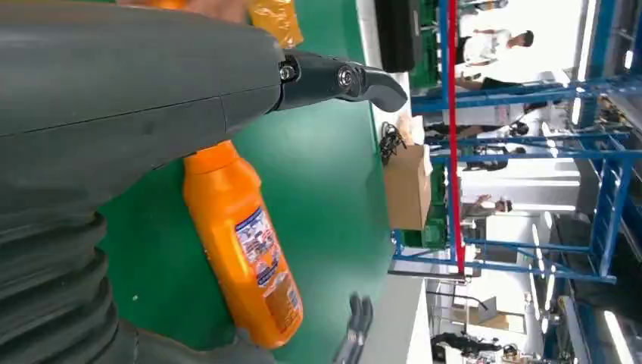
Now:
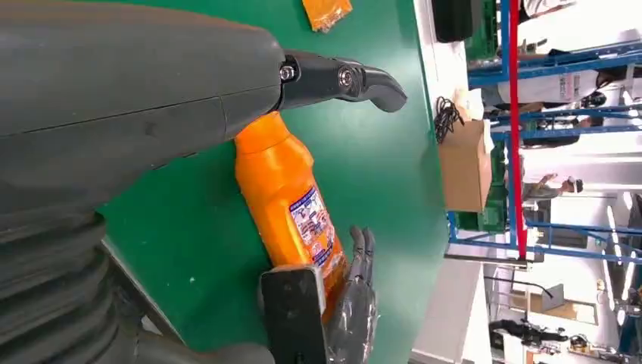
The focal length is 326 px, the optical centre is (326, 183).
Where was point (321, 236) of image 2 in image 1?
[266, 255]
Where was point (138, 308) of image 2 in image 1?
hidden
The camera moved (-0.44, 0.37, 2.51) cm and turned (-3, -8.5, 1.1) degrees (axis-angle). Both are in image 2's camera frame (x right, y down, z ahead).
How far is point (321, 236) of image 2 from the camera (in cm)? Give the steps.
Match in image 1: (266, 255)
Lens distortion: small
Without the rotation = (266, 255) rotated by (3, 8.5, -1.1) degrees = (317, 237)
Disparity in x = 317 - 321 = -4 px, too small to triangulate
Depth ≈ 36.6 cm
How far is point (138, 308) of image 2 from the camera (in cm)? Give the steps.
Match in image 1: hidden, so can't triangulate
Depth ≈ 26.8 cm
